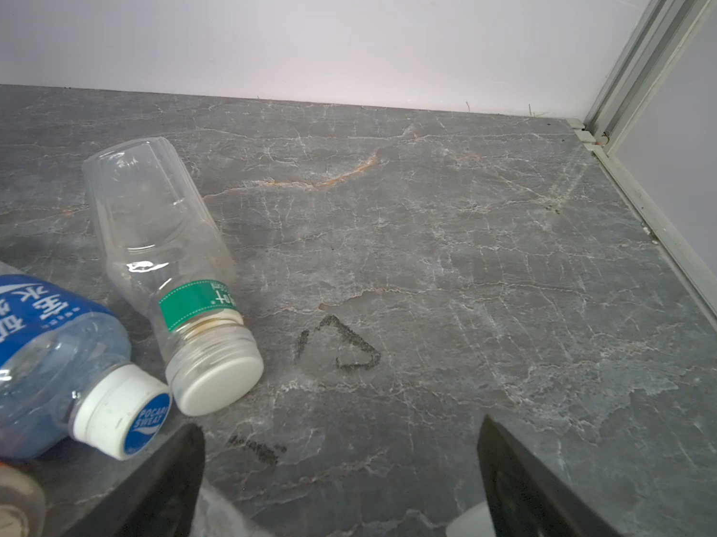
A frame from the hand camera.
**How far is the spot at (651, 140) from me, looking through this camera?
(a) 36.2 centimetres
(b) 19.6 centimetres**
a

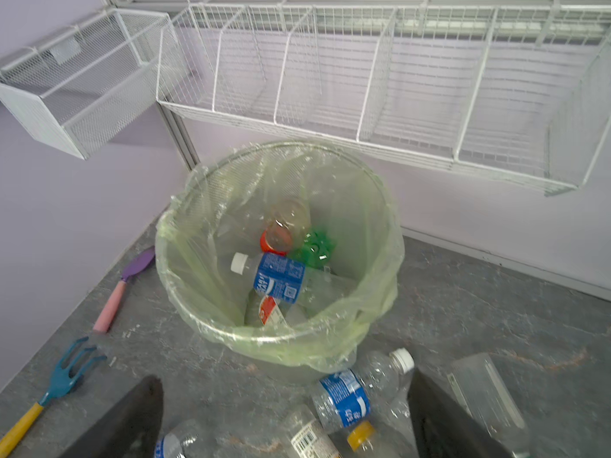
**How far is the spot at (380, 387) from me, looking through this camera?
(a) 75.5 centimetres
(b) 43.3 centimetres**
b

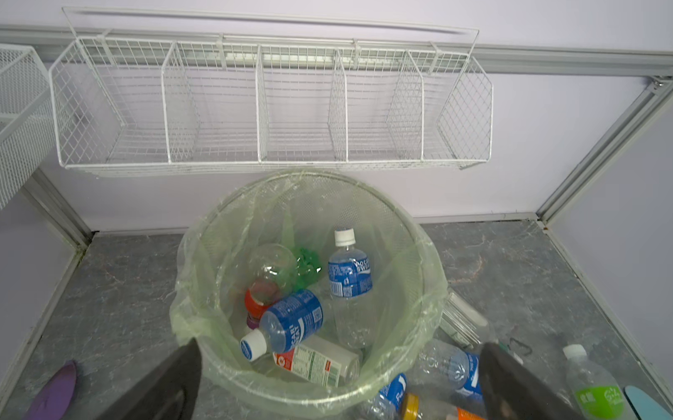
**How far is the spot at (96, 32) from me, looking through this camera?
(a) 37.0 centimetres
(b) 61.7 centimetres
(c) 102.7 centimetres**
a

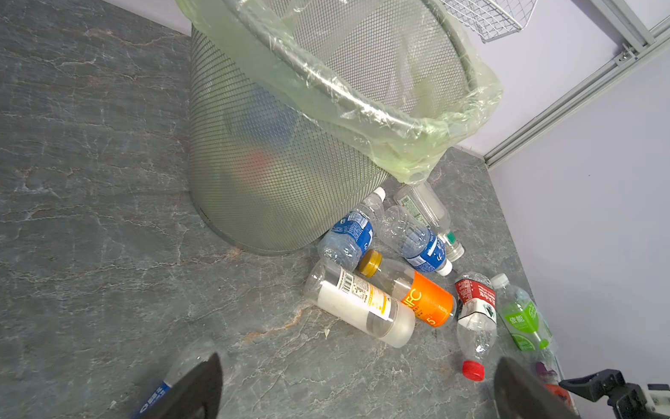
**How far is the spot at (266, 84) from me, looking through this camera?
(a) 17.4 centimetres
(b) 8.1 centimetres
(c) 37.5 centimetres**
a

